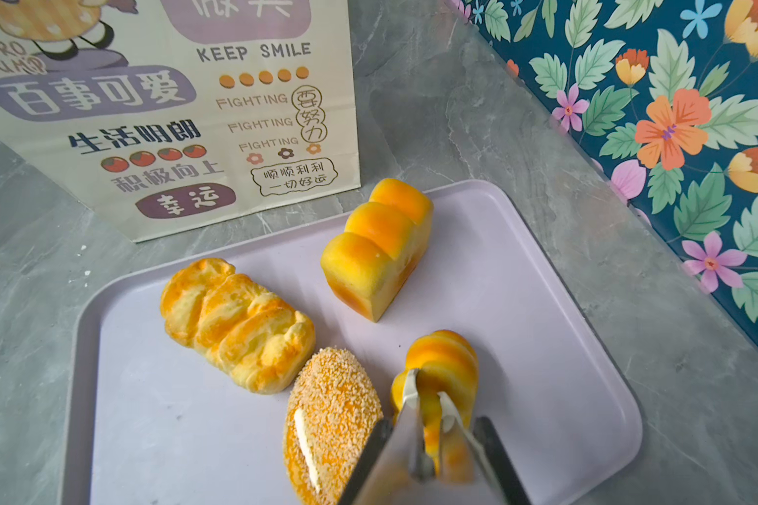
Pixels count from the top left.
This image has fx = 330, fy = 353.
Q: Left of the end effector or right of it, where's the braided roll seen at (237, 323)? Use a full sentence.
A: In this image, the braided roll seen at (237, 323) sits on the gripper's left.
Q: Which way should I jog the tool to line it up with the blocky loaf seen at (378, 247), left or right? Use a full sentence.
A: To bring the tool in line with the blocky loaf seen at (378, 247), nudge it left.
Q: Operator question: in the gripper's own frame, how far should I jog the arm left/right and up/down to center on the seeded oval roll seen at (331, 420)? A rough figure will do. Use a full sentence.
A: In the gripper's frame, pointing the fingers straight at the seeded oval roll seen at (331, 420) calls for a shift of 0.06 m to the left and 0.09 m down.
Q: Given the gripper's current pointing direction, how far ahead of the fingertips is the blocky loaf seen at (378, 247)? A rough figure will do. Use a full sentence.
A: Depth-wise, along the approach, the blocky loaf seen at (378, 247) lies in front of the fingers by 0.16 m.
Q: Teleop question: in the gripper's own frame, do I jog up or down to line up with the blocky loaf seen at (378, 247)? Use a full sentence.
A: In the end effector's frame, the vertical direction toward the blocky loaf seen at (378, 247) is down.
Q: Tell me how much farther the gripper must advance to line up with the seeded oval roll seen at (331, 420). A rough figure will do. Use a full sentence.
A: The seeded oval roll seen at (331, 420) lies ahead of the gripper tips, along the gripper axis, by 0.07 m.
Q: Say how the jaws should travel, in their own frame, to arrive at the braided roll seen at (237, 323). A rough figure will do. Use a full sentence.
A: In the end effector's own frame, reaching the braided roll seen at (237, 323) takes a move of 0.13 m to the left, 0.06 m down and 0.12 m forward.
